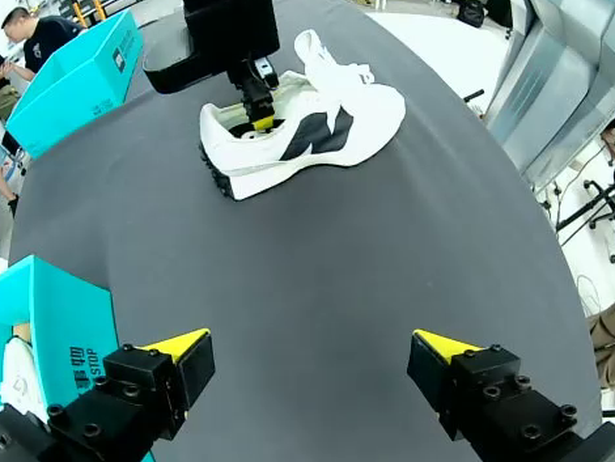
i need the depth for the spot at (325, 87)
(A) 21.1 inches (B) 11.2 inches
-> (B) 11.2 inches
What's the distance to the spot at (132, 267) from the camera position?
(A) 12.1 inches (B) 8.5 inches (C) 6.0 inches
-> (A) 12.1 inches
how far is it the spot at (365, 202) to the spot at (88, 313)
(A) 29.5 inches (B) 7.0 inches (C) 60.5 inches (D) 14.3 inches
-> (D) 14.3 inches
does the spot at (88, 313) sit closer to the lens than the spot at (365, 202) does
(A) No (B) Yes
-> (B) Yes
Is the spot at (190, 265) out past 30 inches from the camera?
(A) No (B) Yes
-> (A) No
